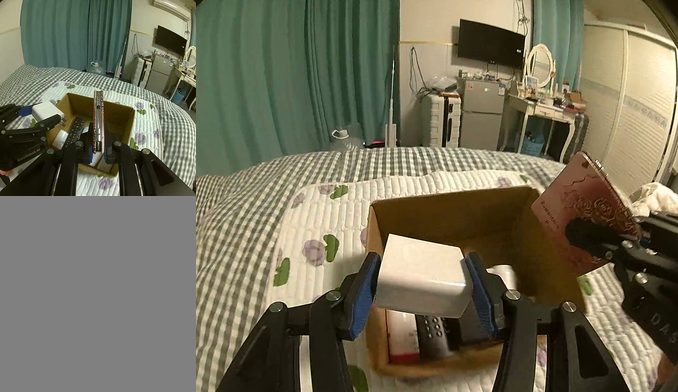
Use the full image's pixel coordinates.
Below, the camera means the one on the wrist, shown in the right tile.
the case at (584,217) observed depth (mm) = 105
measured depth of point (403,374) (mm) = 107
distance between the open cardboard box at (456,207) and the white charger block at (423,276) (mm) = 172
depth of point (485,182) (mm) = 420
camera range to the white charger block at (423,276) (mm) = 87
